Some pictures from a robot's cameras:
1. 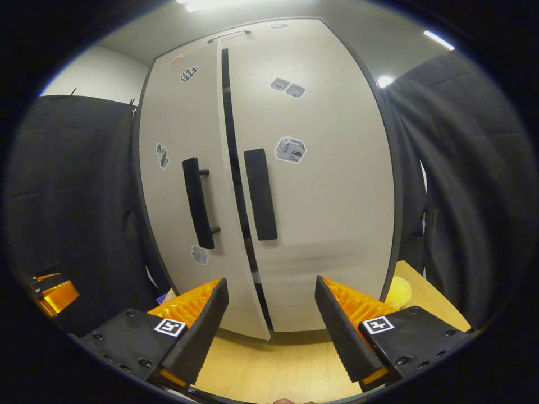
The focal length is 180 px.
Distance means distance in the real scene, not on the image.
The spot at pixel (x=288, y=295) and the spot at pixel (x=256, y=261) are 104 mm apart.
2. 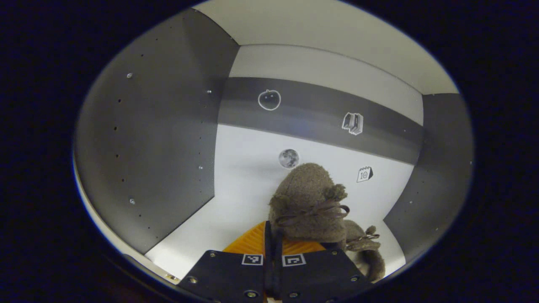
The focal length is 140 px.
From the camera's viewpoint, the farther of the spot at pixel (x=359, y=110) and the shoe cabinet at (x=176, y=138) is the spot at pixel (x=359, y=110).
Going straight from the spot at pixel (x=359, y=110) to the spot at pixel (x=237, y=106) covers 249 mm.
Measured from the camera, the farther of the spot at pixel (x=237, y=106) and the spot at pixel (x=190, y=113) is the spot at pixel (x=237, y=106).
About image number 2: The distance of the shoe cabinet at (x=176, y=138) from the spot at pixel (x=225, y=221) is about 215 mm.
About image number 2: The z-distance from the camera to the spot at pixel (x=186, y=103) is 167 mm.
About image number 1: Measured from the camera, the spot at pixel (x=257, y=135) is 251 mm away.
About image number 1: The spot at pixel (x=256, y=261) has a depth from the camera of 287 mm.
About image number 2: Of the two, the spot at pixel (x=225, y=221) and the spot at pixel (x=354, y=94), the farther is the spot at pixel (x=225, y=221).
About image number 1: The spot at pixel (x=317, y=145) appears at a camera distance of 245 mm.
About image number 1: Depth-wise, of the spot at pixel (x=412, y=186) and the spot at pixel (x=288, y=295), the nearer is the spot at pixel (x=288, y=295).
